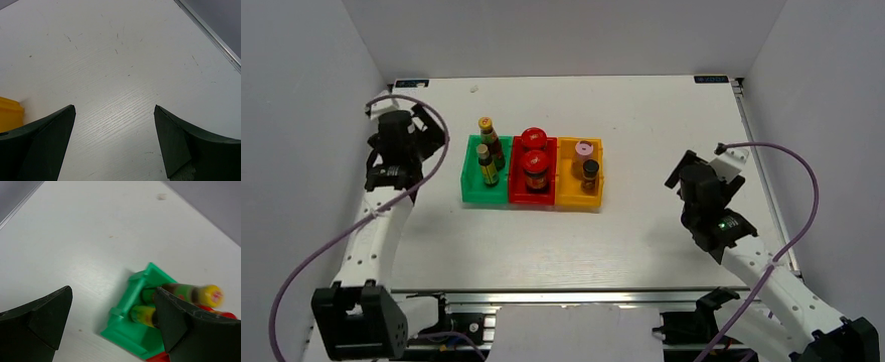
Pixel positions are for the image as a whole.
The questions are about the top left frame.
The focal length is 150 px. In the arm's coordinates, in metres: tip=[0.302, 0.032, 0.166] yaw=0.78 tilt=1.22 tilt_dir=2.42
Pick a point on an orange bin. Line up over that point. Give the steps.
Orange bin: pixel (9, 113)
Where the gripper would land: (131, 125)
Gap right in the image ≈ -0.244 m
Gap up in the image ≈ 0.022 m
Image right, in the arm's axes = (cos(yaw), sin(yaw)) = (cos(0.78), sin(0.78)) = (0.711, 0.703)
Image up, in the arm's axes = (-sin(yaw), cos(yaw)) = (-0.703, 0.711)
Move = gap right × image right + gap up × image up = -0.244 × (0.711, 0.703) + 0.022 × (-0.703, 0.711) = (-0.189, -0.156) m
Target = tip + move = (0.302, 0.032) + (-0.189, -0.156) = (0.113, -0.124) m
Length of the move = √((-0.189)² + (-0.156)²) = 0.245 m
Lined up before moving (within 0.02 m)? 0.245 ≥ 0.02, so no
